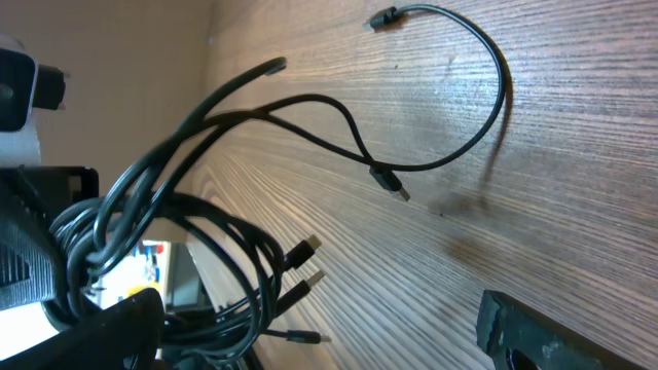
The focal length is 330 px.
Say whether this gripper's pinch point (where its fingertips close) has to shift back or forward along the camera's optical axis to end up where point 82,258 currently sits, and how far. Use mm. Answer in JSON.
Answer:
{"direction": "forward", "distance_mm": 27}

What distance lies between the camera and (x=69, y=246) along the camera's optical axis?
0.412 feet

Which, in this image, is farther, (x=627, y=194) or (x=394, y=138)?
(x=394, y=138)

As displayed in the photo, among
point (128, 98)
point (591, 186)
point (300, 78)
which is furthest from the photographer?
point (128, 98)

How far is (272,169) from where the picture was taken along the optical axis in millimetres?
422

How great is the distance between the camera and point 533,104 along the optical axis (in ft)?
0.529

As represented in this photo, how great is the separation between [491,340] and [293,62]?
1.178ft

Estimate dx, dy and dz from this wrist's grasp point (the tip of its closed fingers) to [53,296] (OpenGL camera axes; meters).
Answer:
(-0.102, -0.007, -0.029)

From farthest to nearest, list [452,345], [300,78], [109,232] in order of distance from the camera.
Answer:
[300,78]
[452,345]
[109,232]

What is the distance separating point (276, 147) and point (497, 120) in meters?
0.285

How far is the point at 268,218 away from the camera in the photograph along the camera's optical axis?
16.67 inches

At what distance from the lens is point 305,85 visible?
35.9cm

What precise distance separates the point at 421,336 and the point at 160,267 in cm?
214.5

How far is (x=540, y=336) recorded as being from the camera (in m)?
0.071

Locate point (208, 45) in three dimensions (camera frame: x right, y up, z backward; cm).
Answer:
(-27.5, 32.5, -77.7)

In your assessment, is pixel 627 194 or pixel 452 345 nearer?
pixel 627 194

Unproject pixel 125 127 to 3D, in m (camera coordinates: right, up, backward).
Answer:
(-0.445, 0.126, -0.737)

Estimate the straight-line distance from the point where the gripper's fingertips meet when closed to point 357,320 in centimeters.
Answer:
18.8

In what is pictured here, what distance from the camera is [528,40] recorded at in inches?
6.47

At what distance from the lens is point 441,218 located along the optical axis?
0.665ft

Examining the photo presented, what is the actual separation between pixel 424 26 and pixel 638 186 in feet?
0.503

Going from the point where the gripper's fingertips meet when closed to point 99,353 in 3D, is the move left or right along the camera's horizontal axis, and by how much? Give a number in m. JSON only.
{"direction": "left", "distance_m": 0.047}

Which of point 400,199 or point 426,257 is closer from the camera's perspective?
point 426,257

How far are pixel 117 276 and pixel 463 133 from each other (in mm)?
2421

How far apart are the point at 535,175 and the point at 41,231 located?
0.706 ft

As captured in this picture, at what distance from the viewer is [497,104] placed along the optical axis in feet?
0.574

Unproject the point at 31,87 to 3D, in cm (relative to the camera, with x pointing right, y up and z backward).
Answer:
(-14.6, 4.8, -16.4)
